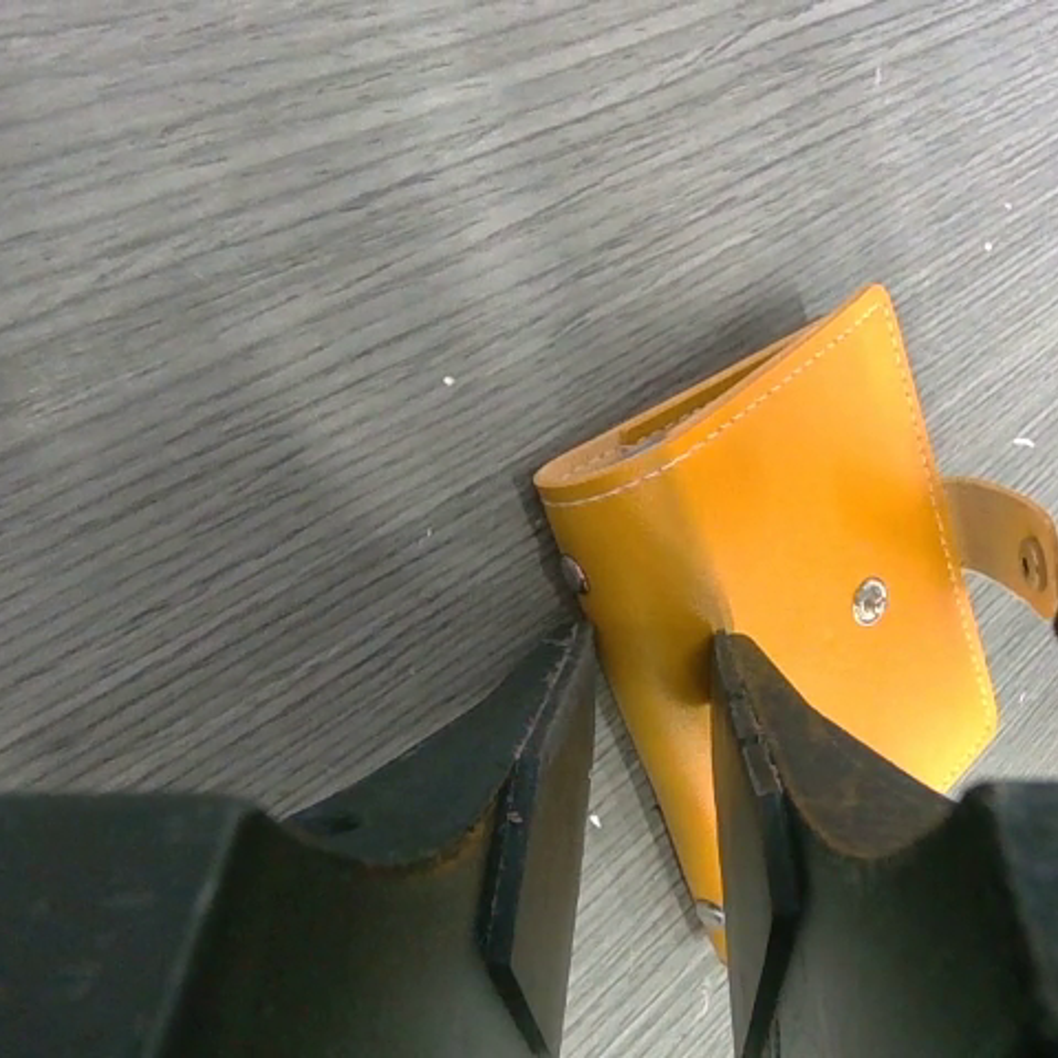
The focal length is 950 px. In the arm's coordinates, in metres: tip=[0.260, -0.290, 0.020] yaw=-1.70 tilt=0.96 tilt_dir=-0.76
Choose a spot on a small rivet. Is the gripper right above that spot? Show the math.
Small rivet: pixel (871, 596)
Spot straight below the gripper: (640, 647)
Error right in the picture ≈ 0.046 m
Error up in the picture ≈ 0.003 m
Picture right, in the arm's axes = (cos(yaw), sin(yaw)) = (cos(-1.70), sin(-1.70)) = (-0.129, -0.992)
Picture up, in the arm's axes = (-sin(yaw), cos(yaw)) = (0.992, -0.129)
Move = error right × picture right + error up × picture up = 0.046 × (-0.129, -0.992) + 0.003 × (0.992, -0.129) = (-0.003, -0.046) m
Target = tip + move = (0.260, -0.290) + (-0.003, -0.046) = (0.257, -0.336) m
Distance to move = √((-0.003)² + (-0.046)²) = 0.046 m
Lined up (within 0.02 m)? 0.046 ≥ 0.02, so no
